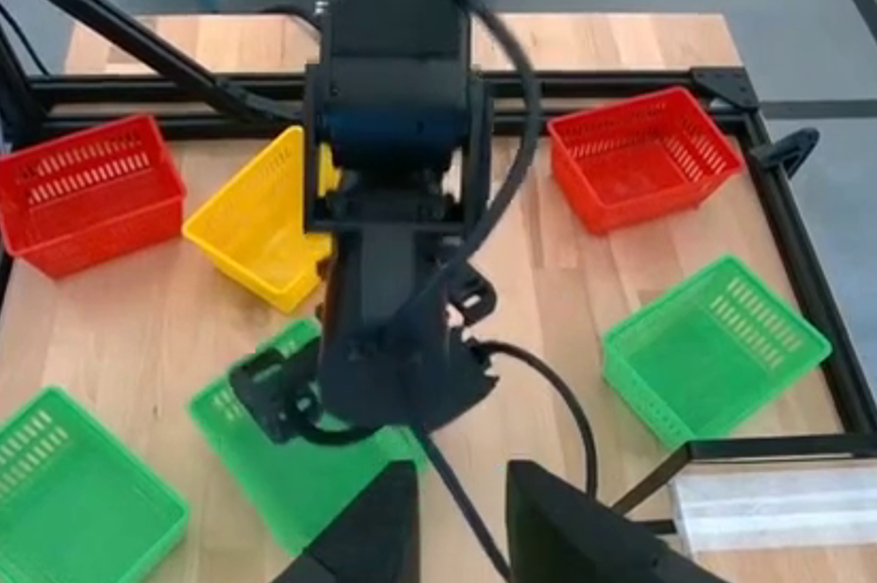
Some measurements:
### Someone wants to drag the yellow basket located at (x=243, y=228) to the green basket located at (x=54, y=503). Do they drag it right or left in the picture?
left

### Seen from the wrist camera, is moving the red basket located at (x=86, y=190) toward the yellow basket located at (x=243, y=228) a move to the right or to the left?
right

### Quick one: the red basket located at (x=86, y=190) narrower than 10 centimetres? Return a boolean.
false

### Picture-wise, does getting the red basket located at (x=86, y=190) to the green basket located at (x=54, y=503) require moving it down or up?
down

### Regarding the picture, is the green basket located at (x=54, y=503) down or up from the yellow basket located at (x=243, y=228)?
down

